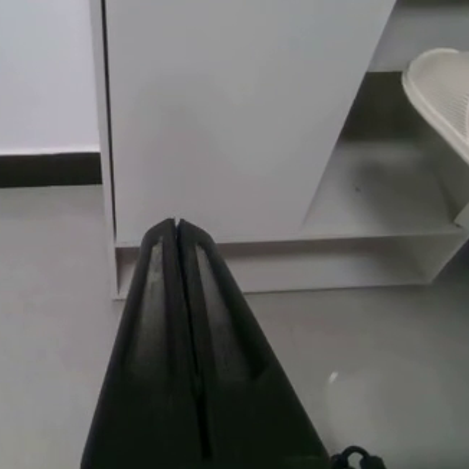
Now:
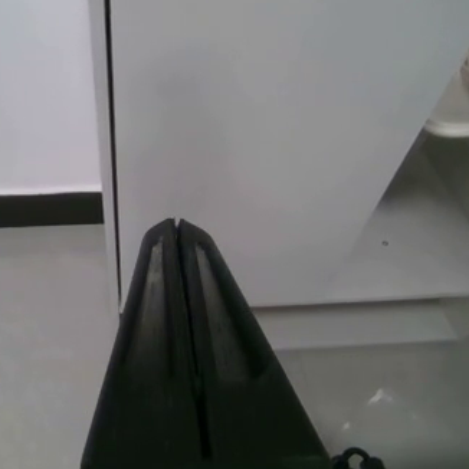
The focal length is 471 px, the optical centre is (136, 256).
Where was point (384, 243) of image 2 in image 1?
[354, 188]
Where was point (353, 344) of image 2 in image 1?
[329, 286]
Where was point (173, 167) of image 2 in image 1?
[160, 96]
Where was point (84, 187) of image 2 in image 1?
[83, 148]
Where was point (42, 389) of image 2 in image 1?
[46, 325]
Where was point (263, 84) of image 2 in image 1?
[234, 17]
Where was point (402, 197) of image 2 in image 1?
[371, 149]
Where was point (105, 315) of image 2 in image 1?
[103, 262]
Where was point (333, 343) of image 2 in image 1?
[311, 285]
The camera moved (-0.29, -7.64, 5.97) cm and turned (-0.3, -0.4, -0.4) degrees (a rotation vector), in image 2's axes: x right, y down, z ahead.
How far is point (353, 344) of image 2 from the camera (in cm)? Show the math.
Match in image 1: (329, 286)
Lens distortion: small
With the camera's turn undone = (329, 286) rotated by (0.3, 0.4, 0.4) degrees = (333, 285)
Shift in y = 285 - 344 = -59 px
Pixels from centre = 285 - 256 = 29 px
Depth = (focal length · move down - pixels from centre · move ahead) / shift = (471 · (-7.64) - 29 · 5.97) / (-59) = (-3598.44 - 173.13) / (-59) = -3771.57 / (-59) = 63.9 cm
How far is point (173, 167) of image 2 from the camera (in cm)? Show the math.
Match in image 1: (160, 96)
Lens distortion: small
With the camera's turn undone = (160, 96) rotated by (0.3, 0.4, 0.4) degrees = (164, 93)
Shift in y = 93 - 167 = -74 px
Pixels from centre = 93 - 256 = -163 px
Depth = (focal length · move down - pixels from centre · move ahead) / shift = (471 · (-7.64) - (-163) · 5.97) / (-74) = (-3598.44 - (-973.11)) / (-74) = -2625.33 / (-74) = 35.5 cm
